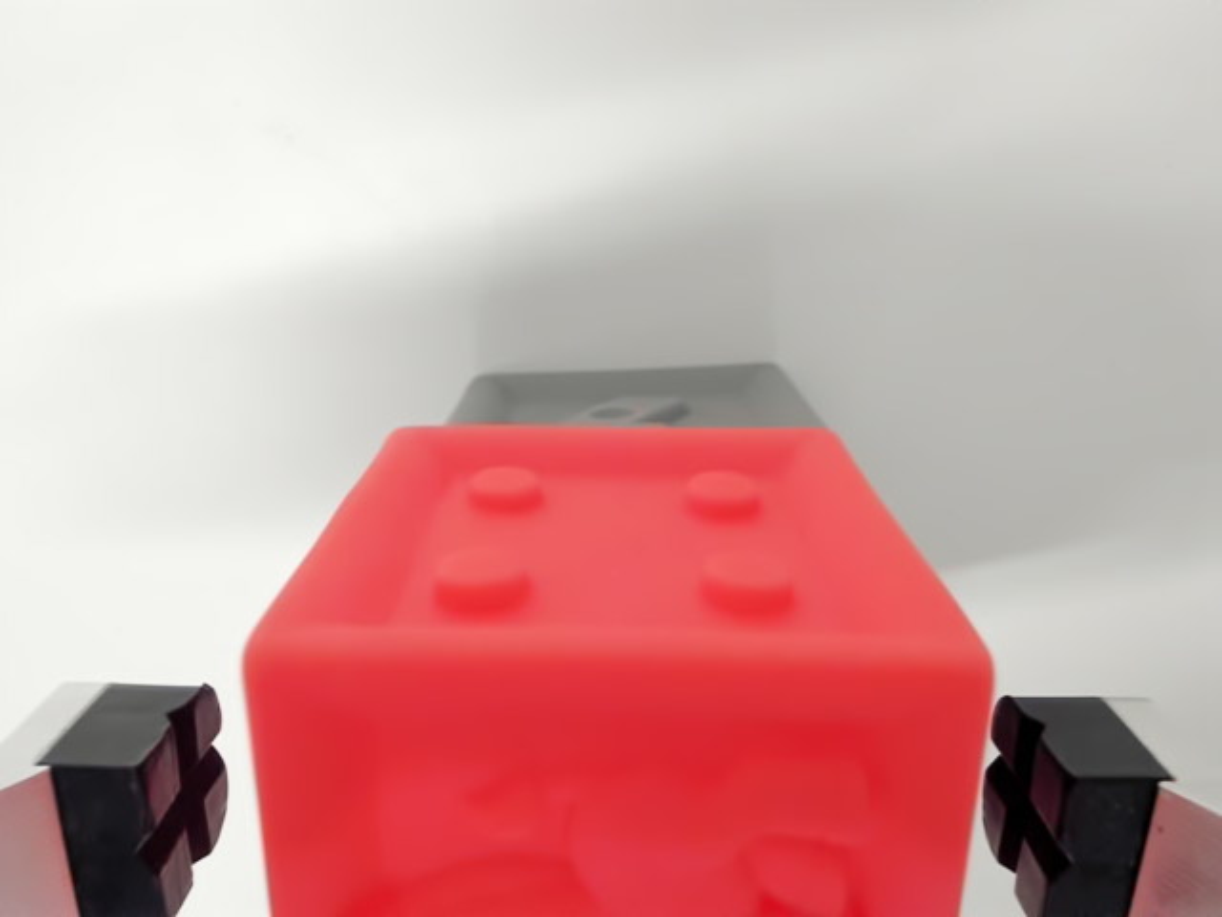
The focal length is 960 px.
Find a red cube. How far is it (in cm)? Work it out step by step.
Position in the image: (575, 673)
Endpoints: (247, 671), (990, 671)
Size in pixels = 990 - 247 = 743 px
Physical size ~ 5.3 cm
Depth = focal length * physical size / size in pixels = 960 * 5.3 / 743 = 6.8 cm
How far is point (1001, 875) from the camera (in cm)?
19.9
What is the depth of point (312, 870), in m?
0.07
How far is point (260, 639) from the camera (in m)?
0.07
